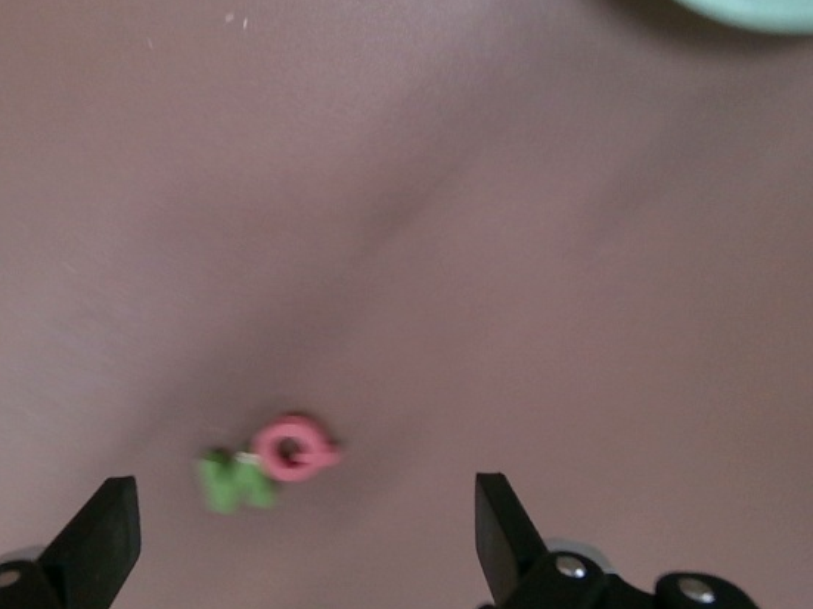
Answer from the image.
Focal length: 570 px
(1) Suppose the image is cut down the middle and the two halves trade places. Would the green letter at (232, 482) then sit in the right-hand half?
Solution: yes
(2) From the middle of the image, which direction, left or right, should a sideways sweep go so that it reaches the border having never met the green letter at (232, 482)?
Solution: right
